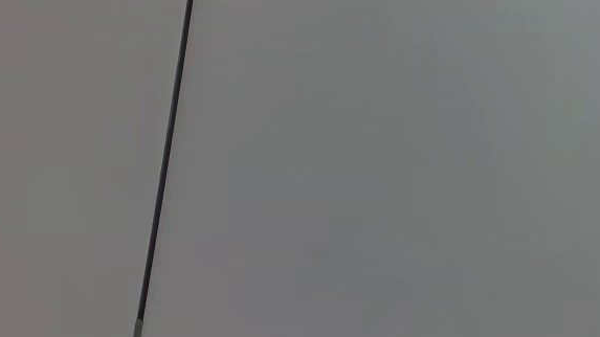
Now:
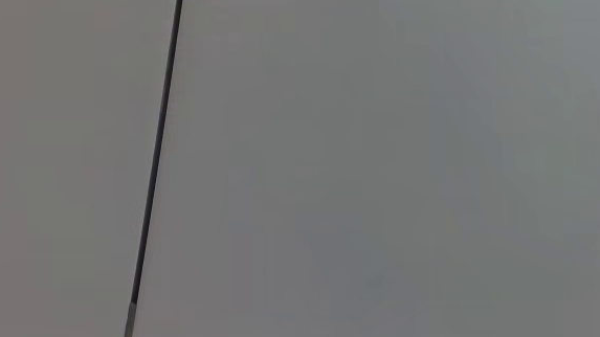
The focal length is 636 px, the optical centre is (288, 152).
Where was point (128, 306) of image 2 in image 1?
[134, 321]
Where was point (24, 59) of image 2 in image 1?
[32, 70]
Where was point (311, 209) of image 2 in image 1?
[319, 222]
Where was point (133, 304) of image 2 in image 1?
[139, 320]
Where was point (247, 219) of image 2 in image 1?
[255, 232]
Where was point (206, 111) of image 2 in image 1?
[214, 123]
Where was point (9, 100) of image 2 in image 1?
[17, 112]
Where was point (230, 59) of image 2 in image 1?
[239, 71]
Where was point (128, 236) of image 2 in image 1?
[135, 248]
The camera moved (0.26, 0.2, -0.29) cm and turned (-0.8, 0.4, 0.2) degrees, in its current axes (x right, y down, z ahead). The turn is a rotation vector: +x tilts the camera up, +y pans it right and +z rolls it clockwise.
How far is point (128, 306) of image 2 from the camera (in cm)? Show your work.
In image 1: (134, 321)
Lens distortion: small
Corrected for the turn = (134, 321) rotated by (0.8, -0.4, -0.2) degrees = (130, 312)
Disparity in y = 312 − 306 = 6 px, too small to triangulate
Estimated depth ≈ 40.5 cm
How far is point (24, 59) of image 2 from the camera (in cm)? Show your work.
In image 1: (32, 70)
Lens distortion: small
Corrected for the turn = (32, 70) rotated by (0.8, -0.4, -0.2) degrees = (26, 62)
Disparity in y = 62 − 59 = 3 px, too small to triangulate
Estimated depth ≈ 40.6 cm
